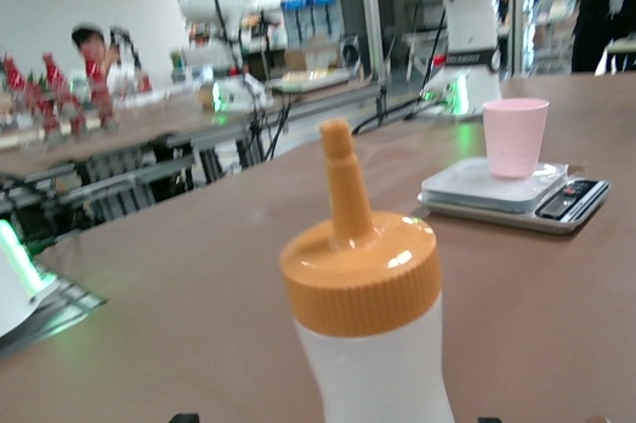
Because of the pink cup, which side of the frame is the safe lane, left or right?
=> Left
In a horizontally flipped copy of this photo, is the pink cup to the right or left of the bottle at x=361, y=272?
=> Left
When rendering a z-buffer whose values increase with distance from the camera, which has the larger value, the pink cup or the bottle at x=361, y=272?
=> The pink cup
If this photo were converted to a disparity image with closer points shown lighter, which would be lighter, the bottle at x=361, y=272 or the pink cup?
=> The bottle
